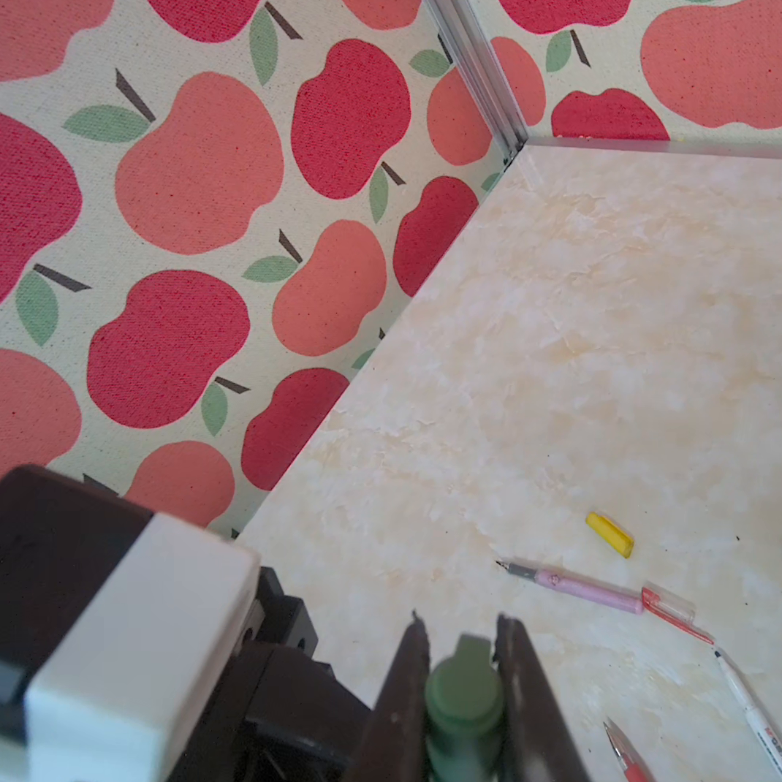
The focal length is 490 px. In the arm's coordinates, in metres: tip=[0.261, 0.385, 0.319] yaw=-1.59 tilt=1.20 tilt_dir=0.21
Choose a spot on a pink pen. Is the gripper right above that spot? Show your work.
Pink pen: at (579, 587)
Where the gripper would land: (705, 733)
Gap right in the picture ~ -0.064 m
Gap up in the picture ~ 0.089 m
Picture right, in the arm's axes = (cos(yaw), sin(yaw)) = (cos(-1.59), sin(-1.59)) = (-0.019, -1.000)
Picture up, in the arm's axes = (-sin(yaw), cos(yaw)) = (1.000, -0.019)
Move = gap right * picture right + gap up * picture up = -0.064 * (-0.019, -1.000) + 0.089 * (1.000, -0.019) = (0.090, 0.062) m
Target = tip + move = (0.261, 0.385) + (0.090, 0.062) = (0.351, 0.447) m
Distance to move = sqrt(0.090**2 + 0.062**2) = 0.109 m
Lined up (within 0.02 m)? 0.109 >= 0.02, so no
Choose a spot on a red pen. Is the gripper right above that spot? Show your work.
Red pen: at (637, 776)
Where the gripper would land: (705, 733)
Gap right in the picture ~ -0.045 m
Gap up in the picture ~ -0.019 m
Picture right, in the arm's axes = (cos(yaw), sin(yaw)) = (cos(-1.59), sin(-1.59)) = (-0.019, -1.000)
Picture up, in the arm's axes = (-sin(yaw), cos(yaw)) = (1.000, -0.019)
Move = gap right * picture right + gap up * picture up = -0.045 * (-0.019, -1.000) + (-0.019) * (1.000, -0.019) = (-0.018, 0.045) m
Target = tip + move = (0.261, 0.385) + (-0.018, 0.045) = (0.243, 0.430) m
Distance to move = sqrt((-0.018)**2 + 0.045**2) = 0.048 m
Lined up (within 0.02 m)? 0.048 >= 0.02, so no
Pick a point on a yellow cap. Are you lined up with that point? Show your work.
Yellow cap: at (603, 526)
Where the gripper would land: (705, 733)
Gap right in the picture ~ -0.036 m
Gap up in the picture ~ 0.127 m
Picture right, in the arm's axes = (cos(yaw), sin(yaw)) = (cos(-1.59), sin(-1.59)) = (-0.019, -1.000)
Picture up, in the arm's axes = (-sin(yaw), cos(yaw)) = (1.000, -0.019)
Move = gap right * picture right + gap up * picture up = -0.036 * (-0.019, -1.000) + 0.127 * (1.000, -0.019) = (0.128, 0.034) m
Target = tip + move = (0.261, 0.385) + (0.128, 0.034) = (0.389, 0.419) m
Distance to move = sqrt(0.128**2 + 0.034**2) = 0.132 m
Lined up (within 0.02 m)? 0.132 >= 0.02, so no
